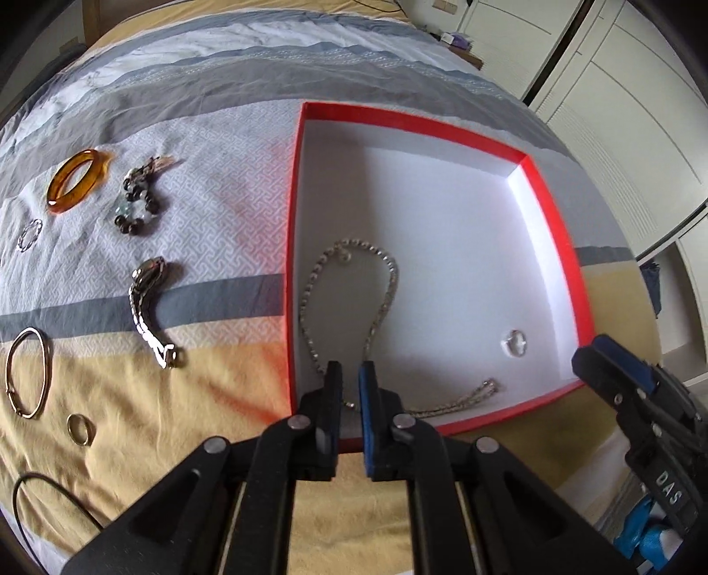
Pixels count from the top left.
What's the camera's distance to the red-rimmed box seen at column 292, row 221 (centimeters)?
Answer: That's 12.3 centimeters.
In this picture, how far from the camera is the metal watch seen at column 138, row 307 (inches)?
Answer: 4.8 inches from the camera.
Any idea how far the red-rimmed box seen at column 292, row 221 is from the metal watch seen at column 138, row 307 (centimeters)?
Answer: I get 10.3 centimeters.
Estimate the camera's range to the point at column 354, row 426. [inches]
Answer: I'd estimate 4.9 inches.
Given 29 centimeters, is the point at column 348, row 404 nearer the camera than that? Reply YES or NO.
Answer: YES.
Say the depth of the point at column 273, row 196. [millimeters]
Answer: I'd say 163 millimeters.
